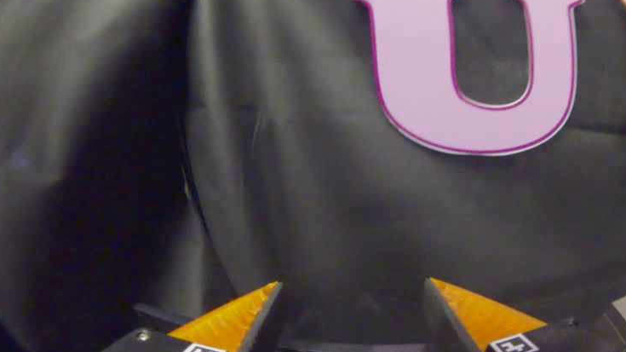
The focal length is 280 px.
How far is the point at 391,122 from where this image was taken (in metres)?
0.351

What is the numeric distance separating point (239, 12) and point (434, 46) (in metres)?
0.288

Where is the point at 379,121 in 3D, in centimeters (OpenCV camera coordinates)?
(8.7, -8.4, 35.8)

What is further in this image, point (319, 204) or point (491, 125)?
point (319, 204)

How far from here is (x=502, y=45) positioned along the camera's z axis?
0.834ft

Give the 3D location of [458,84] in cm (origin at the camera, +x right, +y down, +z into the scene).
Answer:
(18.2, -13.5, 30.4)

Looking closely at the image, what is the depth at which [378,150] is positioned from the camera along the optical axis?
369 millimetres

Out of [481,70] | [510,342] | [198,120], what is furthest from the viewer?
[198,120]

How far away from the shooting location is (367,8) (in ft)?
1.009

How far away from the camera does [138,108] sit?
290 mm

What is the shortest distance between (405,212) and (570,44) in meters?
0.371

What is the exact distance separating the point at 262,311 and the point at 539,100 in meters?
0.387

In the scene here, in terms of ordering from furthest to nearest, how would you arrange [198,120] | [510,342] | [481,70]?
1. [198,120]
2. [481,70]
3. [510,342]

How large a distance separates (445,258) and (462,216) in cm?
8.6

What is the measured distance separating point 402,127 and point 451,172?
0.098 meters

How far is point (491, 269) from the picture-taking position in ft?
1.180

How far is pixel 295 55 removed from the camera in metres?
0.359

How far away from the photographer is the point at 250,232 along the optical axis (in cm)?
44.7

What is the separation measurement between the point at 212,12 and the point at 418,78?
1.046ft

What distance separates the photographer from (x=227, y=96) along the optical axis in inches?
15.04

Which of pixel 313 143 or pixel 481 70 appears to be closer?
pixel 481 70

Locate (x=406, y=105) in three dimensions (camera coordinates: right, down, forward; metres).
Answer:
(0.119, -0.106, 0.336)

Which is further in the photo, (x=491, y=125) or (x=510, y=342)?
(x=491, y=125)
